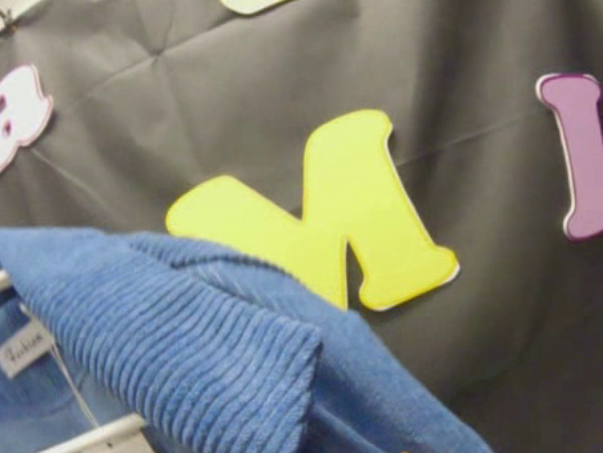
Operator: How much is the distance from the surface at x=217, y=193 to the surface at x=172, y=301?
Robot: 18.5 inches
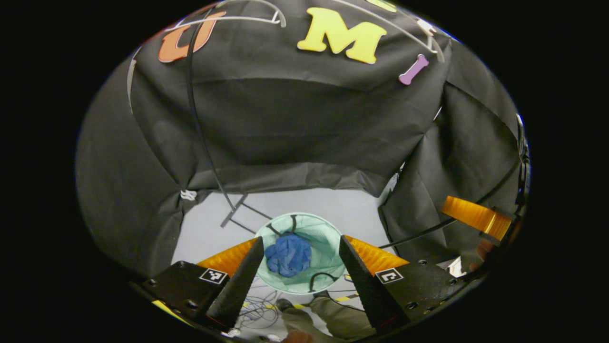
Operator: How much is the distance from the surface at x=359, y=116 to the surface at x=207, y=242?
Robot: 48.4 inches
